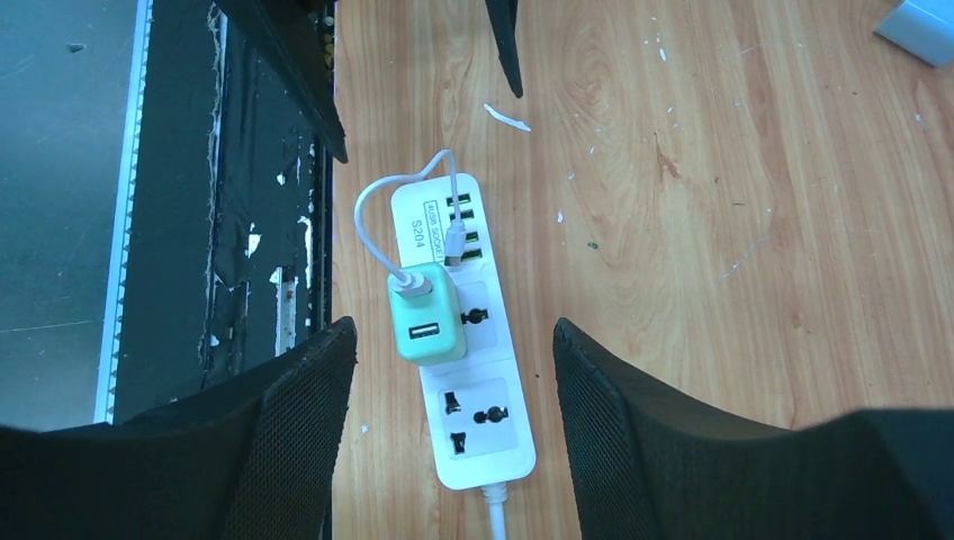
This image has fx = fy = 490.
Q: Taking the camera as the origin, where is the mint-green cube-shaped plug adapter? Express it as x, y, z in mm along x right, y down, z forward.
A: (-19, 20, 201)
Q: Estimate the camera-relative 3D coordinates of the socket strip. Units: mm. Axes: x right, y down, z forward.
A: (6, 89, 231)
